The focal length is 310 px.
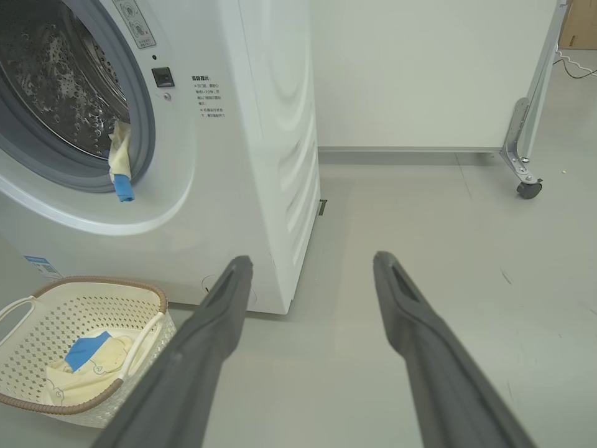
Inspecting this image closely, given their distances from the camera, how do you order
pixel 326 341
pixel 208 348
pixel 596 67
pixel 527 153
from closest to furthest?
pixel 208 348, pixel 326 341, pixel 527 153, pixel 596 67

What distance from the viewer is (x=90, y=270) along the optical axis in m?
0.67

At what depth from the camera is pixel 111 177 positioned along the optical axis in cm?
46.5

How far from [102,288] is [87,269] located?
0.09 metres

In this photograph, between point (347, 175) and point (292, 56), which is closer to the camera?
point (292, 56)

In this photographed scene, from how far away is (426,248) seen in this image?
753mm

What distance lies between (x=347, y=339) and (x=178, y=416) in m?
0.57

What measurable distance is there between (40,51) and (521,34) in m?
1.09

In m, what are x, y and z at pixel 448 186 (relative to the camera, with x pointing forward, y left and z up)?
(0.929, -0.468, 0.113)

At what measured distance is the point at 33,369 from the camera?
22.74 inches

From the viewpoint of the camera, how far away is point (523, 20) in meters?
0.74

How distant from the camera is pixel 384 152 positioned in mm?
1112

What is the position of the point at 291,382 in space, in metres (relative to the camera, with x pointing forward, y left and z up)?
(0.551, 0.010, -0.285)

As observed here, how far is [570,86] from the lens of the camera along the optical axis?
142.3 cm

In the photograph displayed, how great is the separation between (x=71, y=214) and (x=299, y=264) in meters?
0.45

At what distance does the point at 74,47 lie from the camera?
2.091 ft

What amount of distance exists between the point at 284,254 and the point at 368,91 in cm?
60.9

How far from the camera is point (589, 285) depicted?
0.62 m

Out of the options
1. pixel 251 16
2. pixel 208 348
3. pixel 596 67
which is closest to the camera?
pixel 208 348

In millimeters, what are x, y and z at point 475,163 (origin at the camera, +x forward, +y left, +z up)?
(1004, -601, 201)

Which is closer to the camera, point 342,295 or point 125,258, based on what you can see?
point 125,258

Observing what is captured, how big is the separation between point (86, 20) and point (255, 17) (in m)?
0.19

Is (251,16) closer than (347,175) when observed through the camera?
Yes
